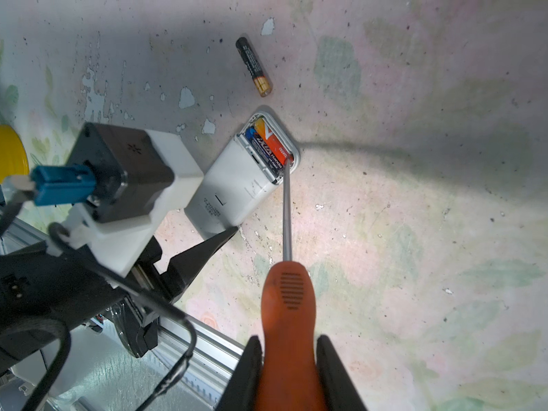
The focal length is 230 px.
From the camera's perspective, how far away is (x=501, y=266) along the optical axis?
0.484ft

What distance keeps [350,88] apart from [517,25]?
3.59 inches

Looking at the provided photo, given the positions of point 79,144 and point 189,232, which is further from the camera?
point 189,232

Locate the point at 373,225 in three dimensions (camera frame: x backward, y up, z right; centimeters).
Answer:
(-18.0, -1.5, 8.0)

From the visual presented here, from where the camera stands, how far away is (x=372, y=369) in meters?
0.21

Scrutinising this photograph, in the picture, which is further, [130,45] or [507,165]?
[130,45]

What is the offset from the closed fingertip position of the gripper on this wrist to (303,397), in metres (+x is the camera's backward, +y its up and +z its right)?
(0.030, 0.004, 0.004)

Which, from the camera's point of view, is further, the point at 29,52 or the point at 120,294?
the point at 29,52

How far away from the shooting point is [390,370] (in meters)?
0.20

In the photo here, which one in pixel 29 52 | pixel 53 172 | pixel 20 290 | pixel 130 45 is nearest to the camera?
pixel 53 172

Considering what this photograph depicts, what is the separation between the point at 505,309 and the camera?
0.495 ft

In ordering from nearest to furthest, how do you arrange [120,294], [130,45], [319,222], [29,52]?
[120,294], [319,222], [130,45], [29,52]

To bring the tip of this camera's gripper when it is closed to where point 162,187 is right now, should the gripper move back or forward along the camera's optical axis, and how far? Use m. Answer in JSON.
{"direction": "forward", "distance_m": 0.024}

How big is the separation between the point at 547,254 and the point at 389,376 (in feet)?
0.49

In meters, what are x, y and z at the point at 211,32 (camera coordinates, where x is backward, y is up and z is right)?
(-0.210, 0.139, -0.053)

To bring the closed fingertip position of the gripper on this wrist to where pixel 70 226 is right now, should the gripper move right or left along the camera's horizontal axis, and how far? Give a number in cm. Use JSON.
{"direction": "left", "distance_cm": 10.3}

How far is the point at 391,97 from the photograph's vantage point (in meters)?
0.16

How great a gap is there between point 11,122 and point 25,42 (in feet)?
0.46

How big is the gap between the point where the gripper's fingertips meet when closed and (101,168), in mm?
102

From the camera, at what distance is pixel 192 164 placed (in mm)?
133

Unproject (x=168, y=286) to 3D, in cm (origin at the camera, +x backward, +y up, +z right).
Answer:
(-17.5, -5.7, -7.8)

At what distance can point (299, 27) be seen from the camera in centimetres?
17.6

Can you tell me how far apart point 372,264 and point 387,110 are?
0.11 meters

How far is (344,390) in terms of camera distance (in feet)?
0.20

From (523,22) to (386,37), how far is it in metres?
0.07

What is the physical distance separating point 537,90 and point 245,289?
0.27 metres

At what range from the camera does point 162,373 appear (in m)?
0.37
